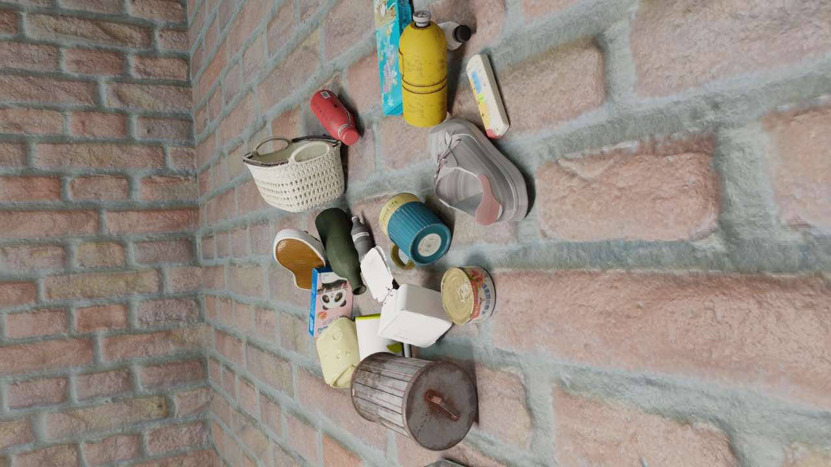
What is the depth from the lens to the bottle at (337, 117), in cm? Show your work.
Edges: (314, 93), (355, 143)
Actual span across the view ≈ 13.5 cm
Span in the image = √((355 - 314)² + (143 - 93)²) = 65 px
Focal length ≈ 600 px
Distance from the camera = focal length · actual span / span in the image = 600 · 13.5 / 65 = 124.6 cm
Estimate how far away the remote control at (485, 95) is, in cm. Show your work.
Edges: (474, 55), (500, 137)
Actual span across the view ≈ 12.2 cm
Span in the image = √((500 - 474)² + (137 - 55)²) = 86 px
Distance from the camera = focal length · actual span / span in the image = 600 · 12.2 / 86 = 85.1 cm
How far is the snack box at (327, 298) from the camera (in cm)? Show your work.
Edges: (321, 267), (316, 338)
Actual span across the view ≈ 15.4 cm
Span in the image = √((321 - 316)² + (338 - 267)²) = 71 px
Distance from the camera = focal length · actual span / span in the image = 600 · 15.4 / 71 = 130.1 cm
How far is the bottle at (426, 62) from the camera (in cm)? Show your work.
Edges: (423, 10), (423, 127)
Actual span across the view ≈ 17.5 cm
Span in the image = 127 - 10 = 117 px
Distance from the camera = focal length · actual span / span in the image = 600 · 17.5 / 117 = 89.7 cm
